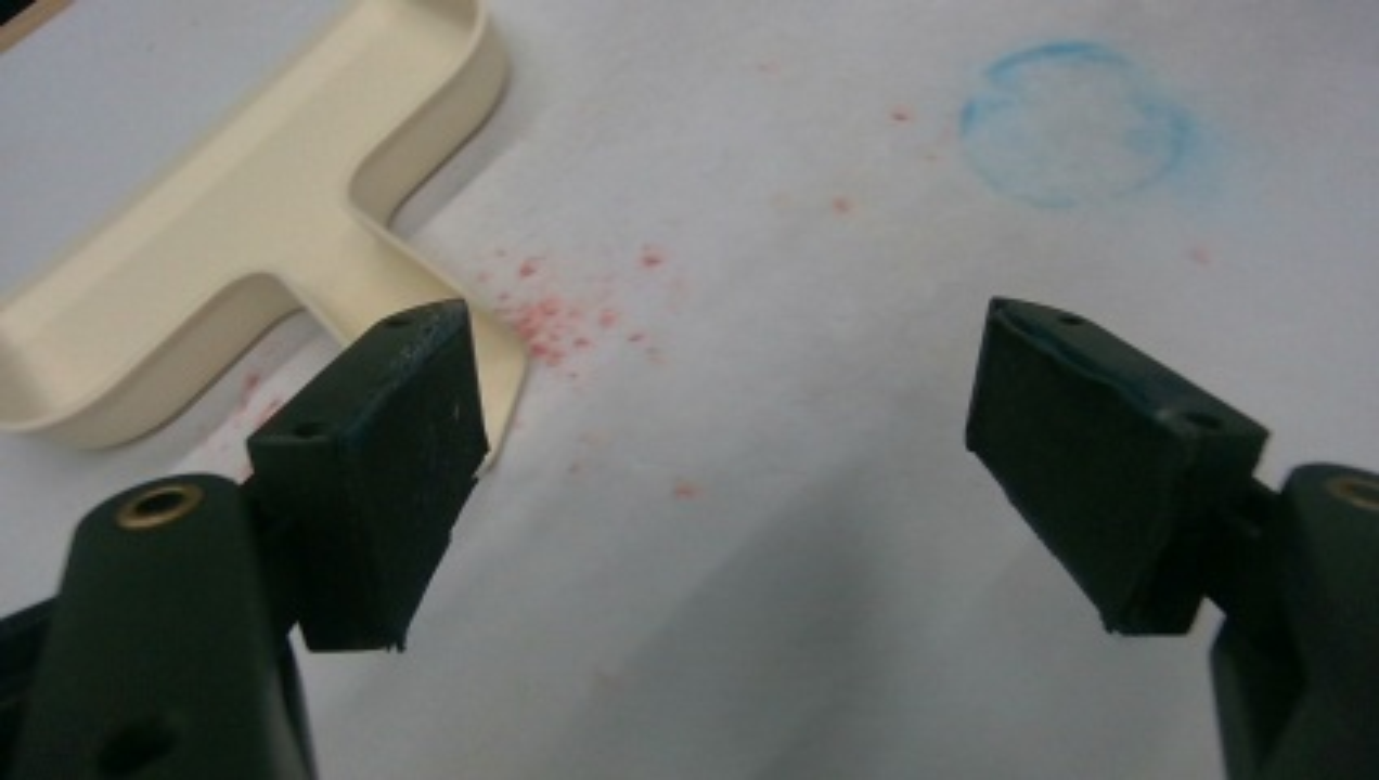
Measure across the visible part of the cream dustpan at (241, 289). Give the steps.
True size ≈ 15.1 cm
Endpoints: (65, 441), (506, 61)
Size in pixels = √((506 − 65)² + (441 − 61)²) = 582 px
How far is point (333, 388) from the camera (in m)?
0.082
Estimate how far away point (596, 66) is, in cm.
20.6
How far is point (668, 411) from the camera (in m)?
0.149
